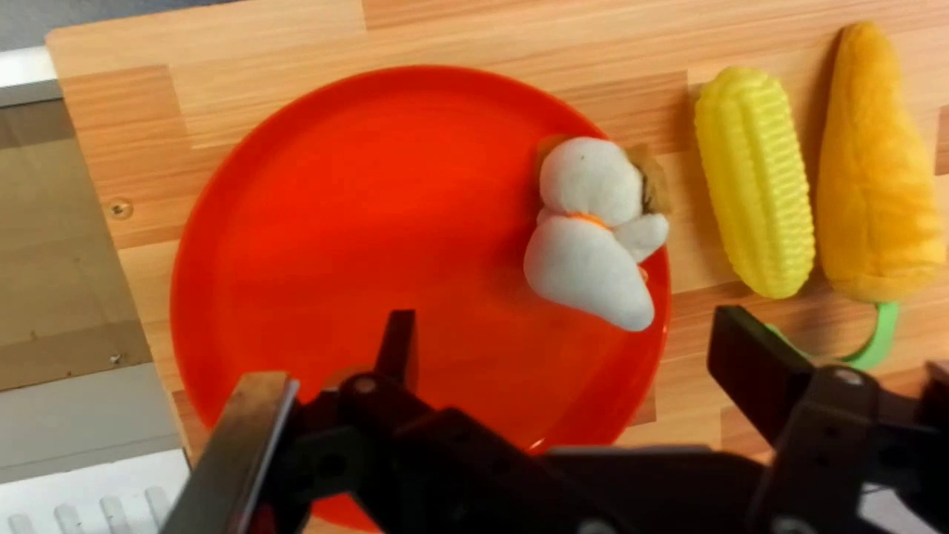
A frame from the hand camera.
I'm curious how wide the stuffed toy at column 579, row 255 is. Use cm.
4.8 centimetres.
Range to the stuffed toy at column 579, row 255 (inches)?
7.5 inches.
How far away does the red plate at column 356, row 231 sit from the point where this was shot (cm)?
21.2 centimetres.
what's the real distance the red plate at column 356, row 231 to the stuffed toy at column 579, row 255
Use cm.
8.6 centimetres.
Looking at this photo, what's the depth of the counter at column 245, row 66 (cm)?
19.8 centimetres.
